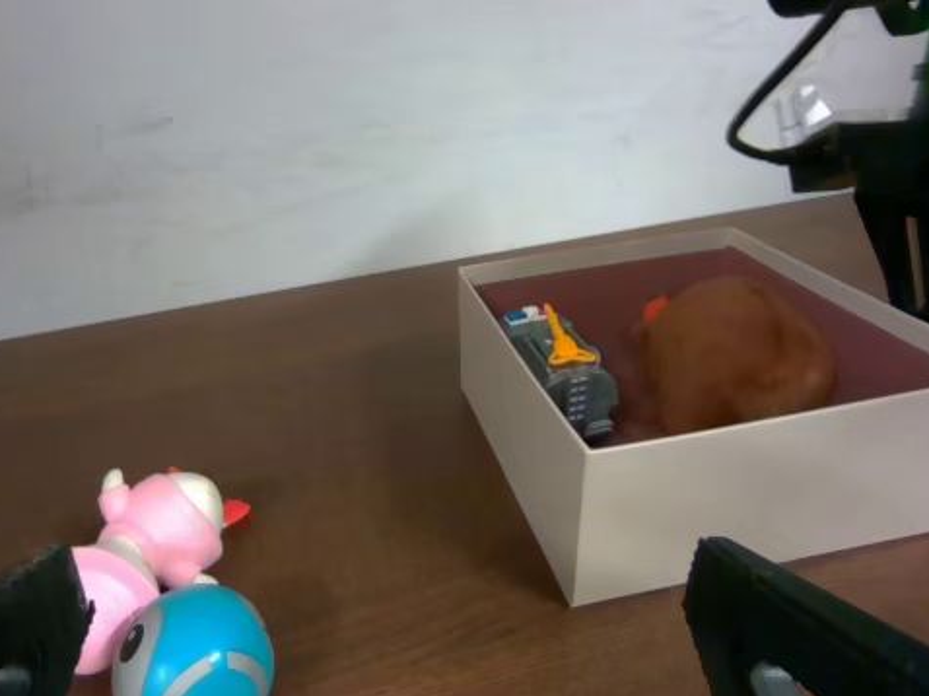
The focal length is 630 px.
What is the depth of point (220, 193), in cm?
57.5
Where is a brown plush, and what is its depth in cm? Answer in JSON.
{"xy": [737, 362], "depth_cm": 33.1}
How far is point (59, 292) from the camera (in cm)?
58.3
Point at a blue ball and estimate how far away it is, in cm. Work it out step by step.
Location: (193, 652)
Endpoints: (123, 642), (269, 642)
Size in the image = 269 - 123 = 146 px
Real size ≈ 5.2 cm
Depth = focal length × real size / size in the image = 630 × 5.2 / 146 = 22.4 cm
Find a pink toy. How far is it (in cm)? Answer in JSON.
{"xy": [168, 516], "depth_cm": 30.4}
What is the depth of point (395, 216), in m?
0.625
